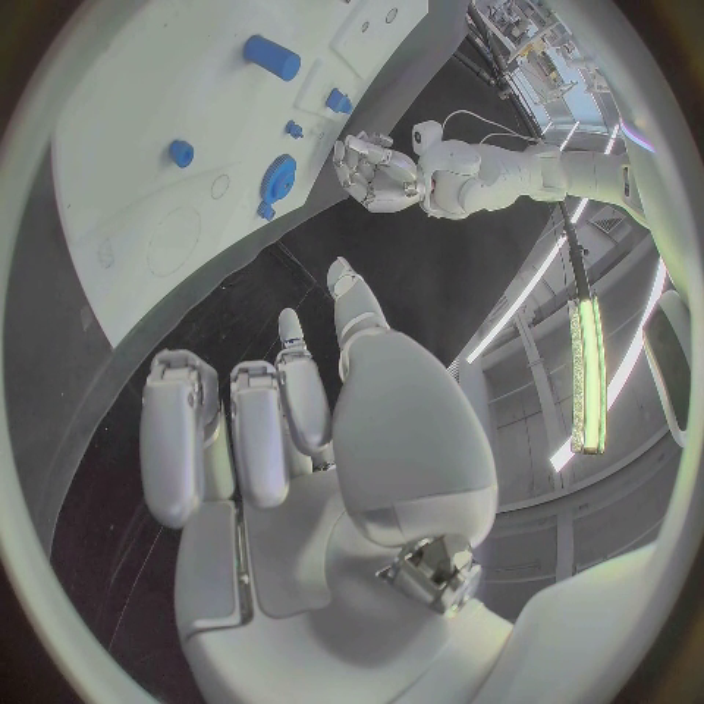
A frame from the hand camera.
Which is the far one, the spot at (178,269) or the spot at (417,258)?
That's the spot at (417,258).
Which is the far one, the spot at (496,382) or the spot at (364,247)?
That's the spot at (496,382).
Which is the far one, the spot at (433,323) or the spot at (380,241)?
That's the spot at (433,323).
